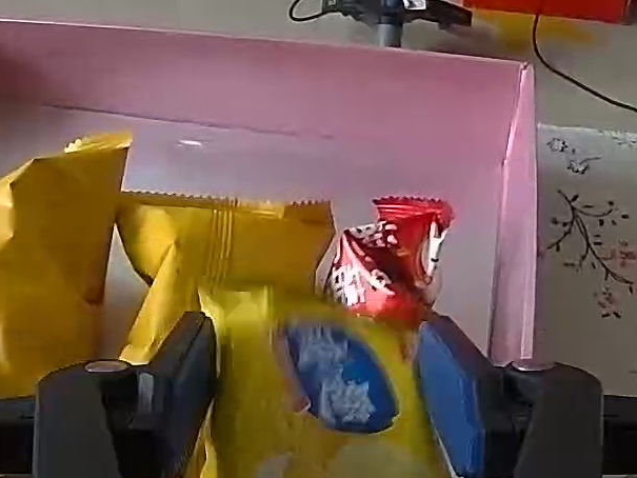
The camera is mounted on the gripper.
Which of these is closer to the viewer: the blue label @ (350, 396) or the red candy packet @ (384, 249)?
1: the red candy packet 2: the blue label
2
Tell me the width of the blue label @ (350, 396) in the real world.
1: 1.1 inches 2: 5.3 inches 3: 2.4 inches 4: 0.5 inches
4
Work out how far the small yellow pack @ (326, 453) is from the camera's viewpoint.
1: 7.0 inches 2: 4.5 inches
2
Next, the distance between the blue label @ (350, 396) and the small yellow pack @ (326, 453).
0.4 inches
